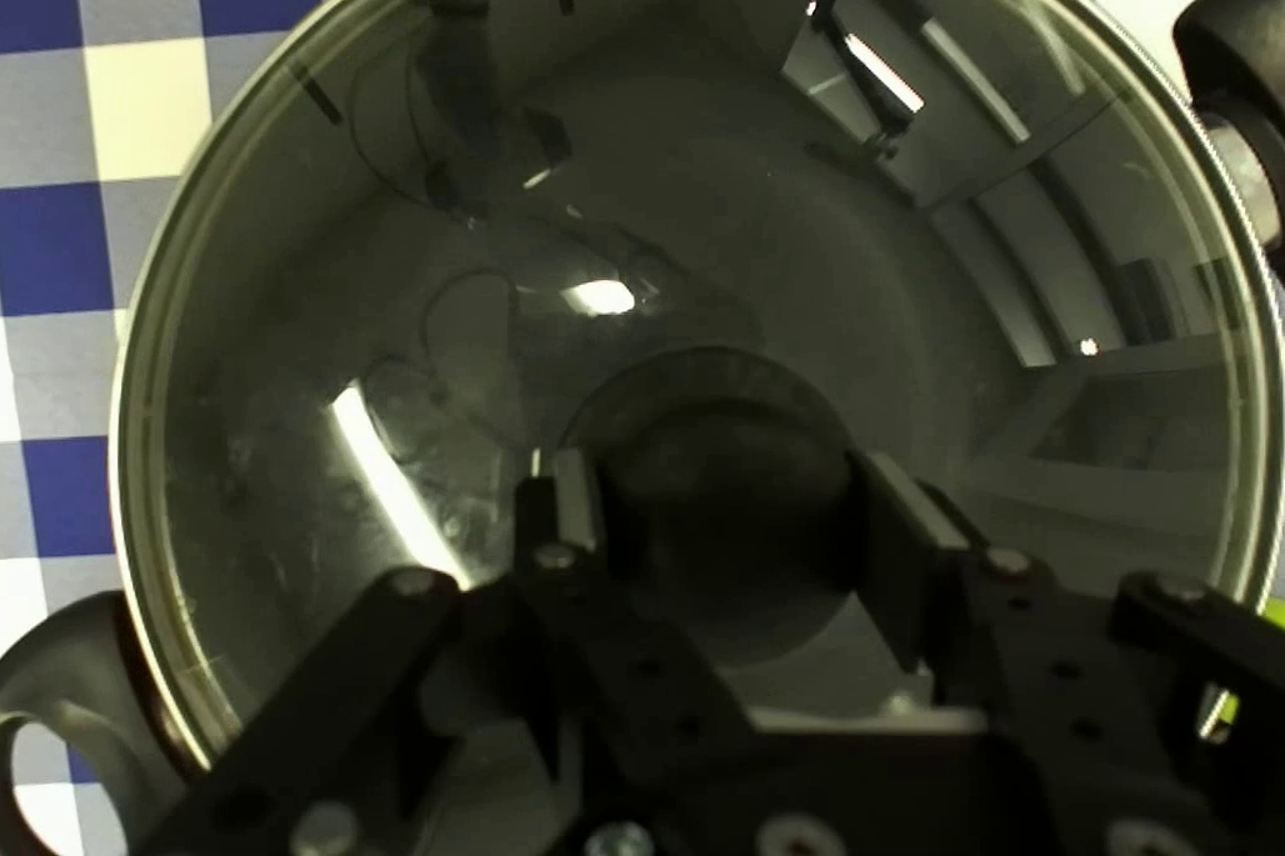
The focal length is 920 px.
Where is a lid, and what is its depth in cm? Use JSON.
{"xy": [605, 195], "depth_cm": 19.8}
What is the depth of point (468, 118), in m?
0.195
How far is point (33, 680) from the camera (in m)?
0.224
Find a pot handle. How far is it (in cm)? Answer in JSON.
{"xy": [61, 685], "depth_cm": 22.4}
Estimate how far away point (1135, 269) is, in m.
0.189
